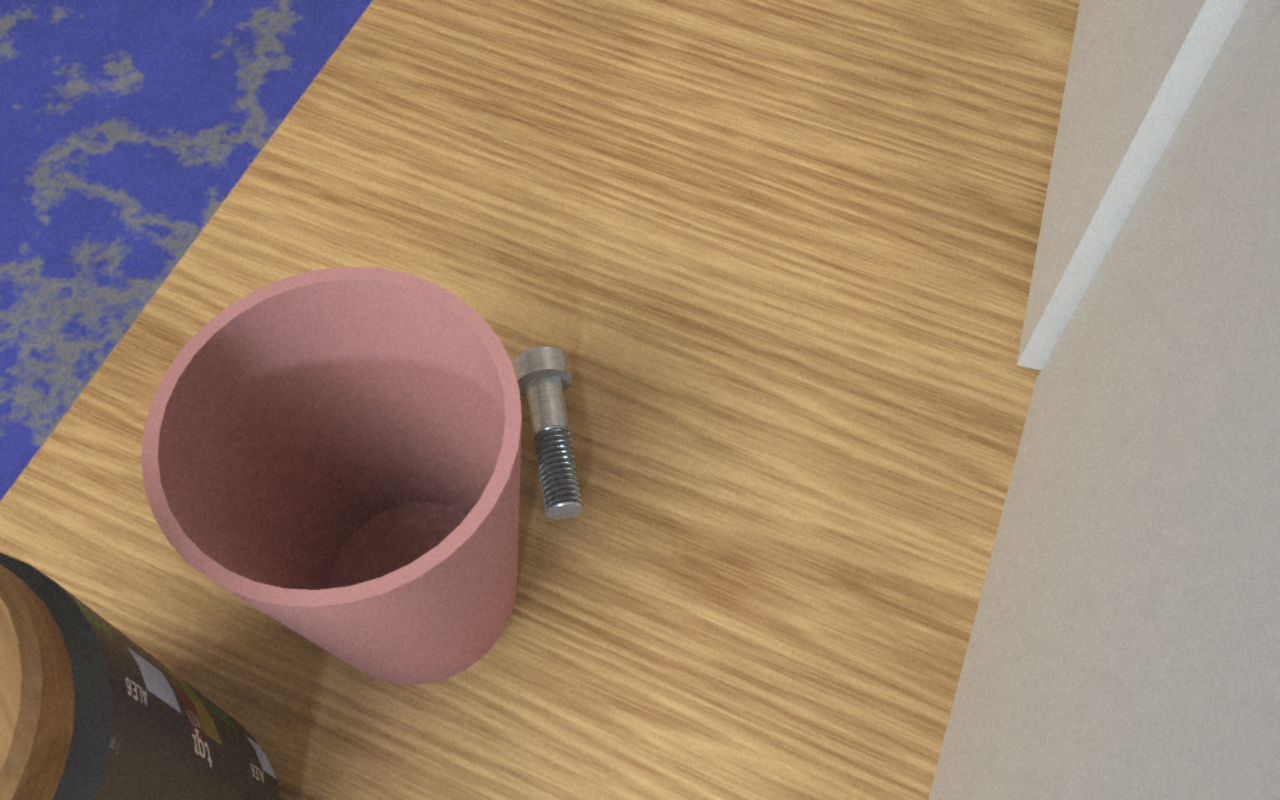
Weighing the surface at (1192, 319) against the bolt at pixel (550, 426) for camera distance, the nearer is the surface at (1192, 319).
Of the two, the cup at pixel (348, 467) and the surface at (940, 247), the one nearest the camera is the cup at pixel (348, 467).
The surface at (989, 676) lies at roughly 25.5 cm from the camera.
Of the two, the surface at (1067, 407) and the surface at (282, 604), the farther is the surface at (1067, 407).
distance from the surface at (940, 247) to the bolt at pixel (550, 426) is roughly 12.7 cm
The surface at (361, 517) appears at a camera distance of 31.2 cm.
